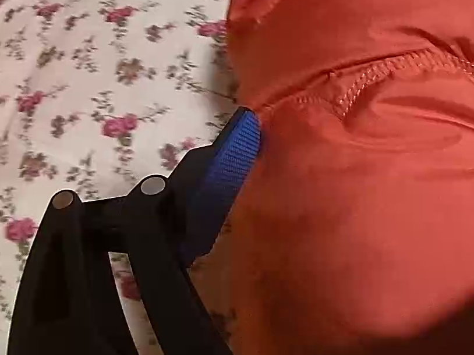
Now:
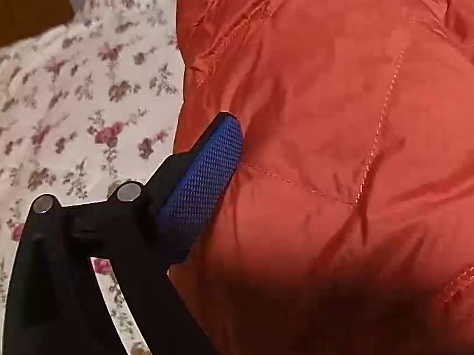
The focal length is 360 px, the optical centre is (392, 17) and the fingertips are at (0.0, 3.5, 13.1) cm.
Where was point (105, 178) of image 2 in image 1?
[120, 184]
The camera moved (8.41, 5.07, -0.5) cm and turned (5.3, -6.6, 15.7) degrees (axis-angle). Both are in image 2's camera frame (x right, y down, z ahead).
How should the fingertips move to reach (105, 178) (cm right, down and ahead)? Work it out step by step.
Match in image 1: (120, 184)
Lens distortion: too large to triangulate
Depth ≈ 17.3 cm
Right of the camera ≈ -20.2 cm
Down from the camera ≈ 11.4 cm
Offset = (right, down, depth) − fingertips = (-20.2, 11.4, 17.3) − (0.0, 3.5, 13.1) = (-20.2, 7.9, 4.2) cm
Would the fingertips close on that exact spot? no
